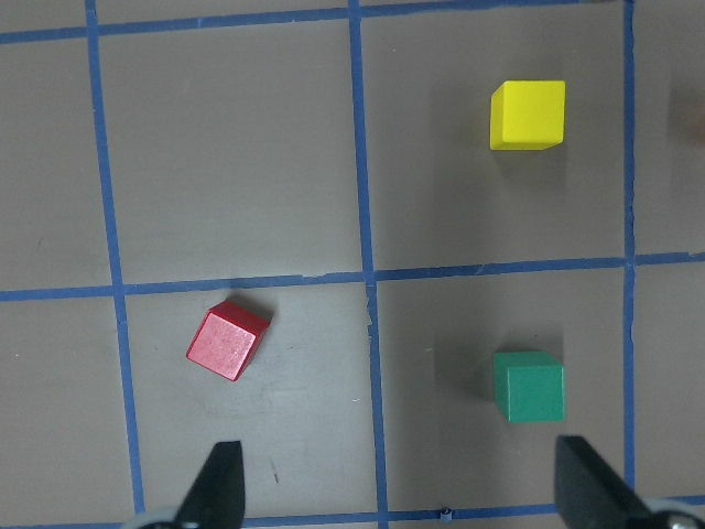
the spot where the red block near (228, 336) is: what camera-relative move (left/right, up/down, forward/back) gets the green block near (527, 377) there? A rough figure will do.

255mm to the left, 34mm up and 4mm forward

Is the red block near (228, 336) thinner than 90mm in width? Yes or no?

yes

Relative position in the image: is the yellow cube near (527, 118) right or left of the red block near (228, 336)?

right

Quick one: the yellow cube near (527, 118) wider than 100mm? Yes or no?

no

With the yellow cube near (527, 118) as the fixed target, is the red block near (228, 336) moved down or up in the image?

up

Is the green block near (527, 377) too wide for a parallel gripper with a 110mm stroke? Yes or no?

no

